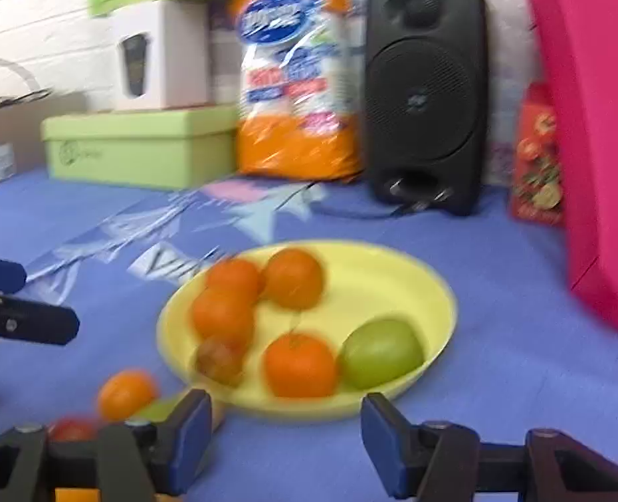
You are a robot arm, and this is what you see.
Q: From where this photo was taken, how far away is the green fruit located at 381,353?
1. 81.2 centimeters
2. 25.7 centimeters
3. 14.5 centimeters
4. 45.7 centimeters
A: 2
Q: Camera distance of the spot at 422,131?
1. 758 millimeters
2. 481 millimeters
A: 2
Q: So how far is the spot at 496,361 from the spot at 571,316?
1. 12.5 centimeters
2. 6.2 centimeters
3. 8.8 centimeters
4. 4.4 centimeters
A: 3
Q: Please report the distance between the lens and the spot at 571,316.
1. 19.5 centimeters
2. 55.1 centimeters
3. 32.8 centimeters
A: 3
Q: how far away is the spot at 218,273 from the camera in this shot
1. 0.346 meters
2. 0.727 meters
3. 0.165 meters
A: 1
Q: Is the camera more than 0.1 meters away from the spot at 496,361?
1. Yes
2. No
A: 1
